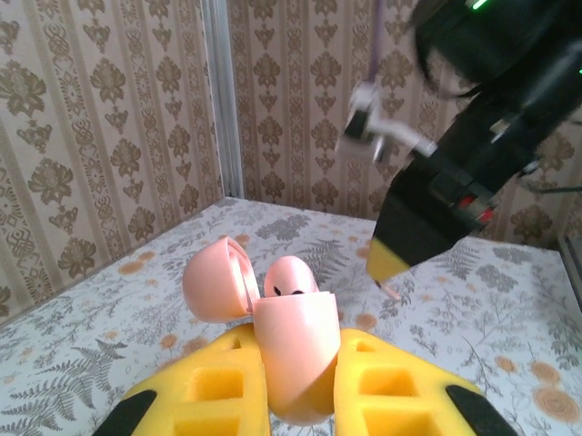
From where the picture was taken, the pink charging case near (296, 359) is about 2.9 inches away.
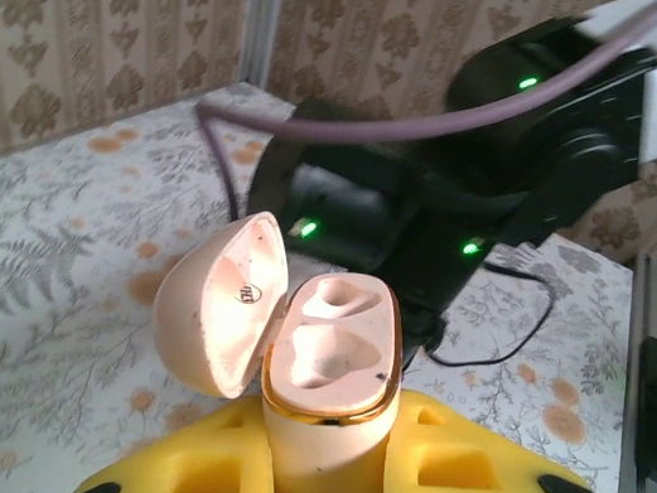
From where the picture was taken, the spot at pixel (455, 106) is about 9.4 inches away.
